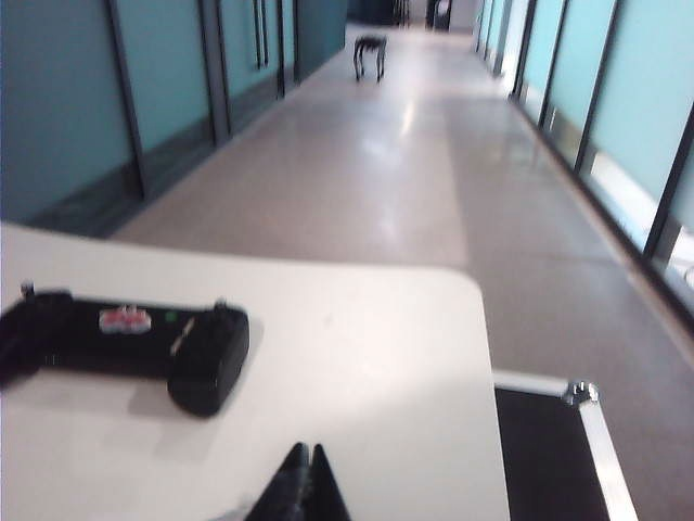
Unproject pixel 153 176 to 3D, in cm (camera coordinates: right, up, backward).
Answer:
(-102.8, 42.4, -254.6)

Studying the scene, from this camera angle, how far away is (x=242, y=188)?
2.758m

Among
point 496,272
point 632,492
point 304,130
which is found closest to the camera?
point 632,492

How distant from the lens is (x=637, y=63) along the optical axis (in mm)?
2333

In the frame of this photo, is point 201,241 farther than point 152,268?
Yes

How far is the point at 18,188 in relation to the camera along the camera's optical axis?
5.472 feet

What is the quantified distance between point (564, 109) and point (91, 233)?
297.6cm

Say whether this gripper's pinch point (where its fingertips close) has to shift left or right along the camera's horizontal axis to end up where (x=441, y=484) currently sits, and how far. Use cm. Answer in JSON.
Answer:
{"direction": "right", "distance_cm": 7.1}

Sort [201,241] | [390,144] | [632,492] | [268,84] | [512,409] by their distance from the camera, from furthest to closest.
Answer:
[268,84] > [390,144] > [201,241] > [632,492] > [512,409]

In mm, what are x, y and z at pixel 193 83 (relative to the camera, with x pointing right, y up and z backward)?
(-936, 1030, -2903)

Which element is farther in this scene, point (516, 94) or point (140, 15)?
point (516, 94)

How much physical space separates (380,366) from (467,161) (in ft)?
9.970

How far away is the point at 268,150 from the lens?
3.379m

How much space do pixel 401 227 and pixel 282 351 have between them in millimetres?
1952

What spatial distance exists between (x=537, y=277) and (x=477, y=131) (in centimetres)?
224.2

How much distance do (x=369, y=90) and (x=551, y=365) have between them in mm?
4260

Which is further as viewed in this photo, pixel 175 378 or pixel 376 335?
pixel 376 335

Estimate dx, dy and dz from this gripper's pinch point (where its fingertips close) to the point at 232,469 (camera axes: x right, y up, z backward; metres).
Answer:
(-0.077, -0.112, -0.256)

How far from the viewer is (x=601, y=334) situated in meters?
1.666

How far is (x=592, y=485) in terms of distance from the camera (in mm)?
554

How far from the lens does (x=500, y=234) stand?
233.7cm

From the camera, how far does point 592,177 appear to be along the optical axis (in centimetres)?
289.8

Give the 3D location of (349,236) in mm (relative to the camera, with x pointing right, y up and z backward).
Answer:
(-17, 106, -2275)

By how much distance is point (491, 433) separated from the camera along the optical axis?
0.385 metres

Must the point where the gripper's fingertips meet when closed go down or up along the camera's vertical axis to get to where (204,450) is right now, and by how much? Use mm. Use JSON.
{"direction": "down", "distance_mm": 104}

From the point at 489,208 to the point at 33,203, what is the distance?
2037mm

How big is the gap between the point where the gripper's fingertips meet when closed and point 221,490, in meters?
0.282
